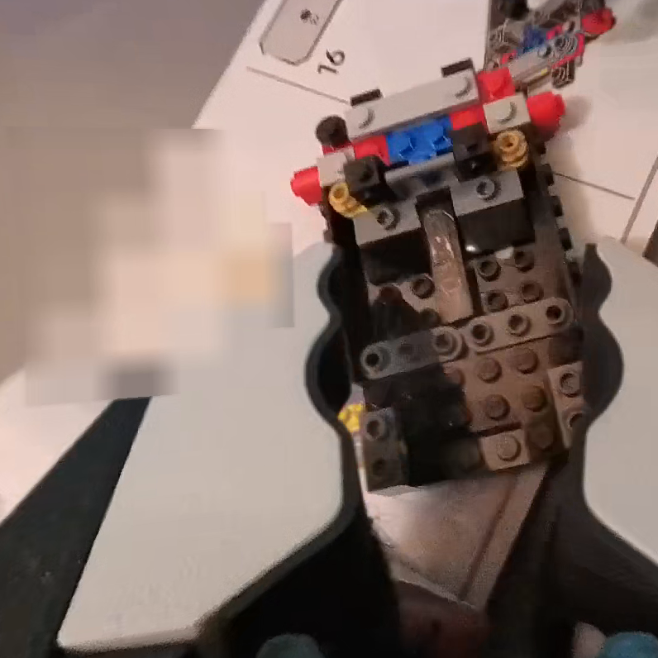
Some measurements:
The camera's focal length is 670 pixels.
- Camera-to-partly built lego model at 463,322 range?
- About 144 mm.
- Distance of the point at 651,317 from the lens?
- About 94 mm.
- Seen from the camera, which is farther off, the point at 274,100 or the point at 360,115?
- The point at 274,100.
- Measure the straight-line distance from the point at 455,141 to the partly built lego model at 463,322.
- About 40 mm.
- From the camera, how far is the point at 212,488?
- About 82 mm.
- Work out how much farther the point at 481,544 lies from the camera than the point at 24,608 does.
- About 65 mm.
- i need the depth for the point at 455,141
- About 143 mm.
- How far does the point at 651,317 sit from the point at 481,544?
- About 66 mm.
